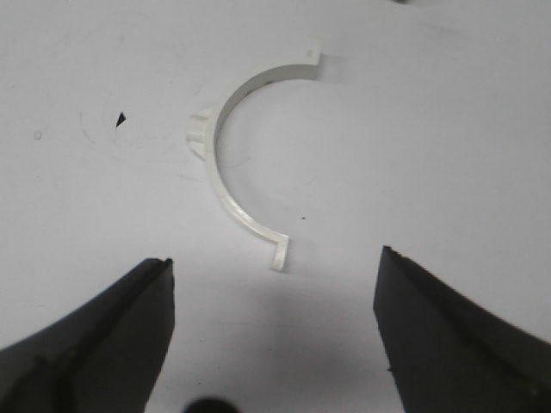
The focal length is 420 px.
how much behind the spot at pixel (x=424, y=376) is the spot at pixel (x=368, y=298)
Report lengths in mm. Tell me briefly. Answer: By about 163 millimeters.
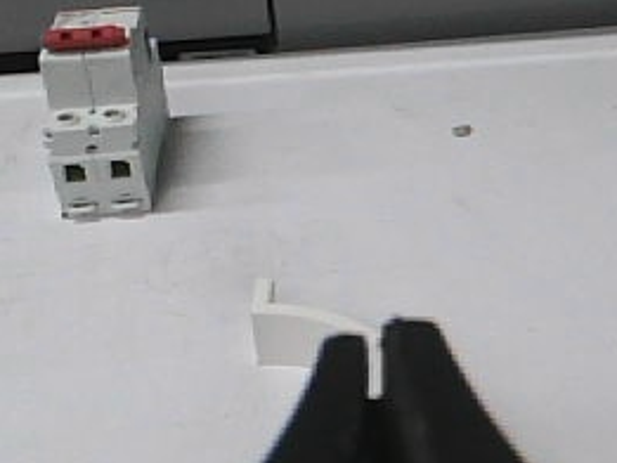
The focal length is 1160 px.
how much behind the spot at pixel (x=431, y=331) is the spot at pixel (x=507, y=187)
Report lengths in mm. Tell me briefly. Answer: By about 353 millimeters.
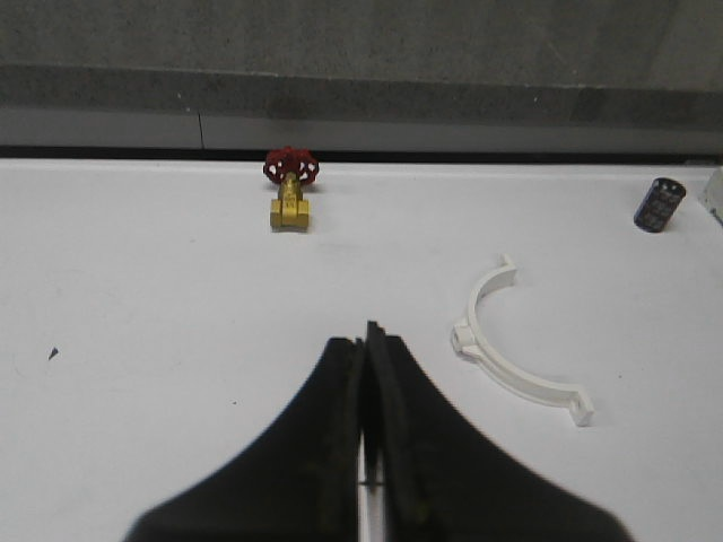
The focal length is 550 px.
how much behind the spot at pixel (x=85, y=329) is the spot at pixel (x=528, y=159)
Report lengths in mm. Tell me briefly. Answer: By about 208 millimeters.
